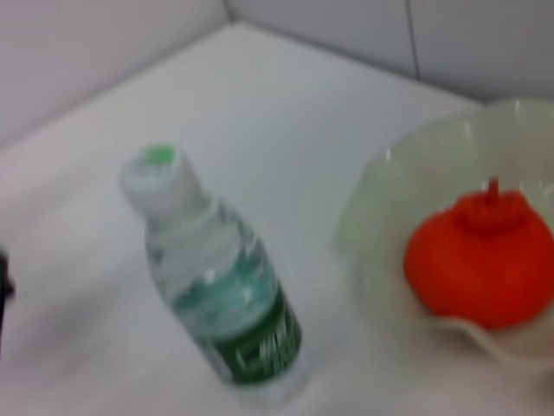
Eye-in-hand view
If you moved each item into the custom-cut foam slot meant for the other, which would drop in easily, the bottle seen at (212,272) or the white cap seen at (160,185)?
the white cap
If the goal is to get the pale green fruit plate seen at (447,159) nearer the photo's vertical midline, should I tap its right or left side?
right
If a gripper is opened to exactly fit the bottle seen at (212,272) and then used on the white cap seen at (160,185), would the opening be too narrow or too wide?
too wide
